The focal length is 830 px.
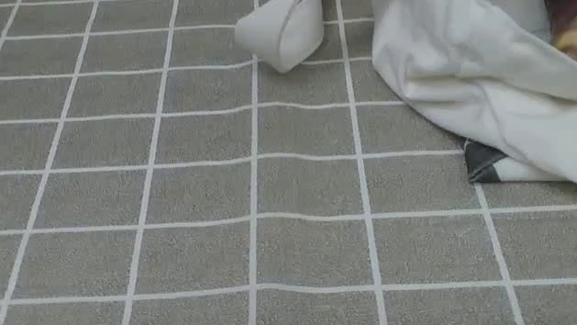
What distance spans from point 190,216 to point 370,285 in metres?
0.08

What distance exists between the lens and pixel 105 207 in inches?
13.82

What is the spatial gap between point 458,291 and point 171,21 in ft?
0.79

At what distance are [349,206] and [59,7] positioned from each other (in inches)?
9.29

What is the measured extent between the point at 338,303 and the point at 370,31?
189mm

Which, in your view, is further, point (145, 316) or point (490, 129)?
point (490, 129)

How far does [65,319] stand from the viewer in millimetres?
305

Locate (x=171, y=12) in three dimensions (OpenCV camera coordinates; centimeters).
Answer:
(-6.7, -8.6, 47.3)

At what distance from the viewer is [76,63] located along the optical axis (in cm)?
43.8

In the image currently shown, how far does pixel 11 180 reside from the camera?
0.37 metres

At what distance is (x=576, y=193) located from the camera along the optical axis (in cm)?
34.6

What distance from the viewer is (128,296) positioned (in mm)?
313

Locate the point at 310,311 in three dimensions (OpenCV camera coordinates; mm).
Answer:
(8, 55, 304)

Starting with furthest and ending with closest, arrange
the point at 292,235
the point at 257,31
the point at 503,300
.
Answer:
the point at 257,31 > the point at 292,235 > the point at 503,300

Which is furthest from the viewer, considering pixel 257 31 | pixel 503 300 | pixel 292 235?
pixel 257 31

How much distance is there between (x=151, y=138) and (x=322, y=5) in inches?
5.59

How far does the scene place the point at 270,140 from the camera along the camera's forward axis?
38.1cm

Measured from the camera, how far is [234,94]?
1.346 ft

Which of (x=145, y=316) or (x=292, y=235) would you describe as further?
(x=292, y=235)

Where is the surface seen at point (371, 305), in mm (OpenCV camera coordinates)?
(30, 53, 306)

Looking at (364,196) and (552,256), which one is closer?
(552,256)

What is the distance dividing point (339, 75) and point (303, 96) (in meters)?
0.03

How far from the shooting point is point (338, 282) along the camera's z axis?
315mm
